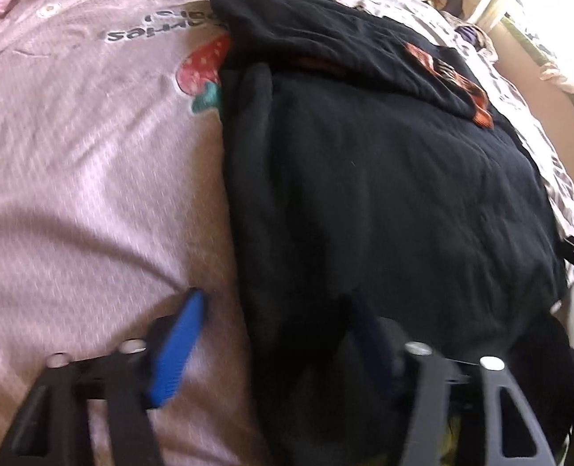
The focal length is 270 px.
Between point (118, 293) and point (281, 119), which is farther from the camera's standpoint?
point (281, 119)

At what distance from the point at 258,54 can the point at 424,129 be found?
140mm

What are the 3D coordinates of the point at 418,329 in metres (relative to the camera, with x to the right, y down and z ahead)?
(0.074, 0.054, 0.134)

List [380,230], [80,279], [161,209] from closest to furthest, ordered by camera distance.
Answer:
[80,279] < [161,209] < [380,230]

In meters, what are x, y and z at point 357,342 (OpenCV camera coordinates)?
(0.027, 0.042, 0.097)

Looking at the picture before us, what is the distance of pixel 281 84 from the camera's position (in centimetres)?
16.2

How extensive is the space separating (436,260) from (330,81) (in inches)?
5.80

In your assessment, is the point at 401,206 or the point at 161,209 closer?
the point at 161,209

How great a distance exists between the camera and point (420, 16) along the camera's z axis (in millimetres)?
462

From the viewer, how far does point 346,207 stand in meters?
0.133

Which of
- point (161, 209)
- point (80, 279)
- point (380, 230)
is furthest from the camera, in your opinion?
point (380, 230)

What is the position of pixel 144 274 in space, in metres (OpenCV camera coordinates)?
(-0.062, 0.018, 0.106)

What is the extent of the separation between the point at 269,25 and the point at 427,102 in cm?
16.3

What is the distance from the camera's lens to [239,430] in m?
0.095

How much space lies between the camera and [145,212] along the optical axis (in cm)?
11.5

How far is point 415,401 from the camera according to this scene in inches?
2.19

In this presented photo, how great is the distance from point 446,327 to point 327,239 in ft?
0.328

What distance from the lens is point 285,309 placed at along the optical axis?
4.37 inches

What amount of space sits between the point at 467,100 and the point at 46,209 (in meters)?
0.378

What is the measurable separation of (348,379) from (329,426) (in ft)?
0.085

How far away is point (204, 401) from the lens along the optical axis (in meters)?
0.095

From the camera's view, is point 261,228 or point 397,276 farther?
point 397,276

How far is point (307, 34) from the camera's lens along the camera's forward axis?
0.594 feet
